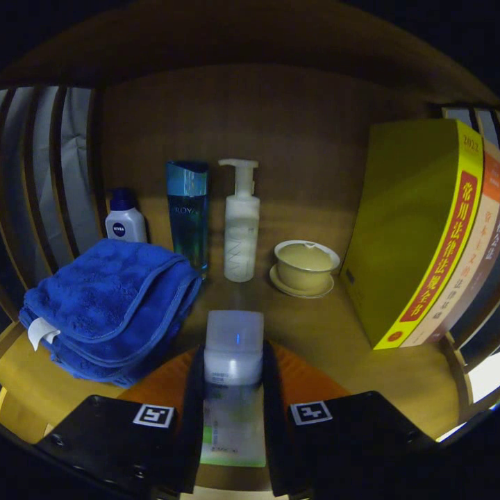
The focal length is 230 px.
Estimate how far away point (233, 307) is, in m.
0.272
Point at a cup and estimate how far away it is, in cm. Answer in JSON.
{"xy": [305, 267], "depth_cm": 25.5}
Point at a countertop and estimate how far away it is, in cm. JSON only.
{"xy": [339, 341], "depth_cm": 21.8}
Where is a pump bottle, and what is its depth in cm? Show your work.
Pixel: (241, 223)
Edges: (225, 221), (259, 219)
Size in the image = √((259 - 225)² + (221 - 219)²) = 34 px
True size ≈ 4.3 cm
Distance from the camera = focal length · true size / size in the image = 230 · 4.3 / 34 = 29.1 cm
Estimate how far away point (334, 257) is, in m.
0.274
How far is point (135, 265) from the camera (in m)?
0.205
